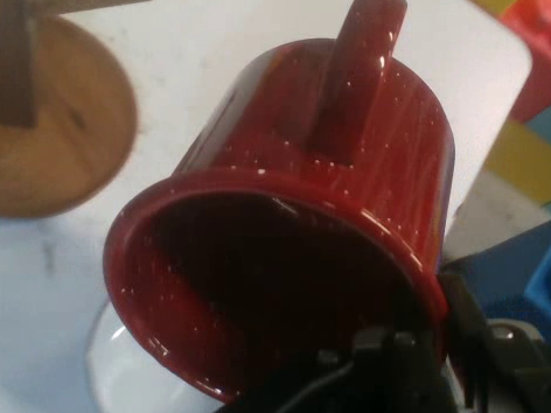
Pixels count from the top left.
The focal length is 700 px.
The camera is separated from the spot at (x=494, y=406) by 0.131 meters.
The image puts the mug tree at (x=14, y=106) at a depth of 0.435 meters.
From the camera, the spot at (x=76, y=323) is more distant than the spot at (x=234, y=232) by 0.199 meters.
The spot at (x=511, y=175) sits 1.278 meters from the camera.
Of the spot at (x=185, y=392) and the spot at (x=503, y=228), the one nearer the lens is the spot at (x=185, y=392).
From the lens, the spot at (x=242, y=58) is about 0.525 meters away.
